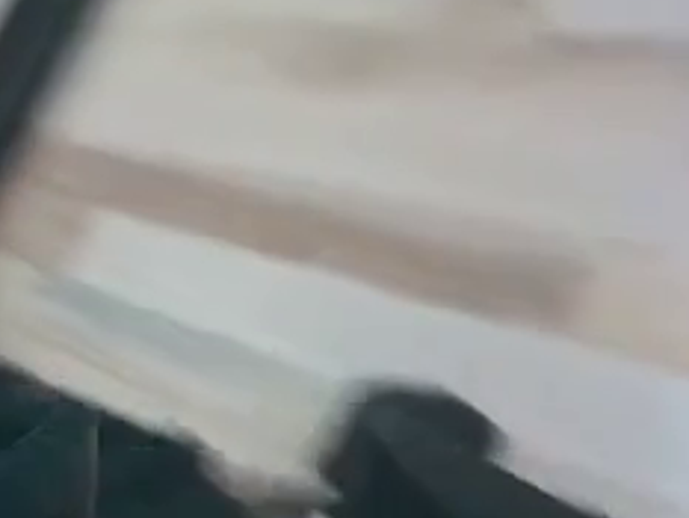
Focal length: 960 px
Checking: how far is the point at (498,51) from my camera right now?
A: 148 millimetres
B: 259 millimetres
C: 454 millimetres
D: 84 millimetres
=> C
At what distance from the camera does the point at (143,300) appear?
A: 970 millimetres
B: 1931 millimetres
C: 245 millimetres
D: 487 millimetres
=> D
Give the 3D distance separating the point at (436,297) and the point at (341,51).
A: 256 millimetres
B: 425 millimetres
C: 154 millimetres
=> C
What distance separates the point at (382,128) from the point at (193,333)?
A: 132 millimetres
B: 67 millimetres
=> A
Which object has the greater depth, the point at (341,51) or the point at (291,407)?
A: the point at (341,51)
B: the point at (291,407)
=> A
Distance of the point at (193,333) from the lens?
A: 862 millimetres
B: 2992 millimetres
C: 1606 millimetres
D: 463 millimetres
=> D
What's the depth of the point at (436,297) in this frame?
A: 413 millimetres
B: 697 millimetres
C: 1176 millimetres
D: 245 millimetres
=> A
